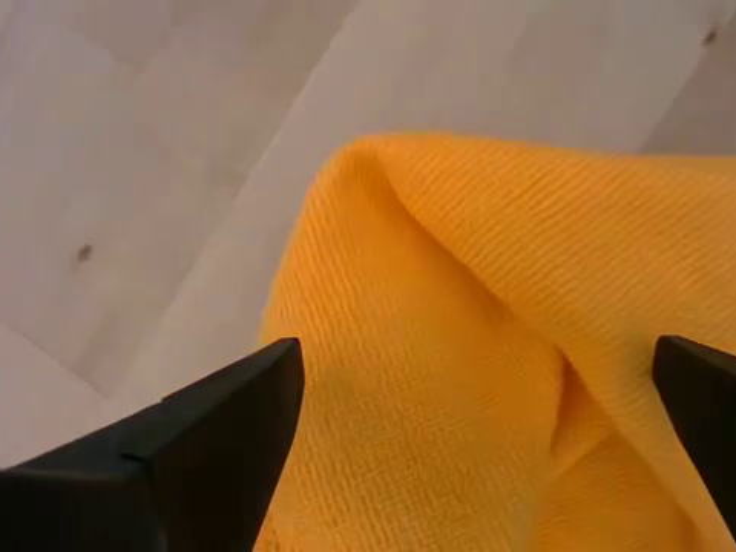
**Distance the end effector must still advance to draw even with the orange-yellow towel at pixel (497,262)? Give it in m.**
0.018 m.

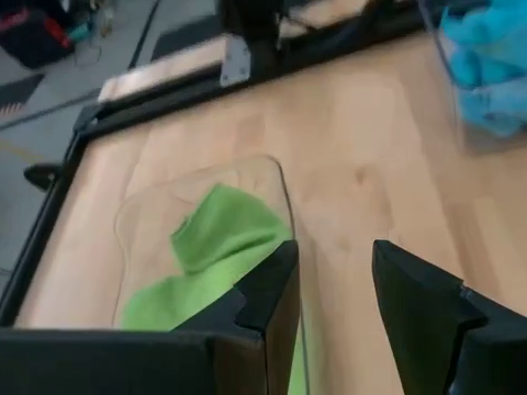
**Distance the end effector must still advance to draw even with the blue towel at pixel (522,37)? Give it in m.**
0.227 m.

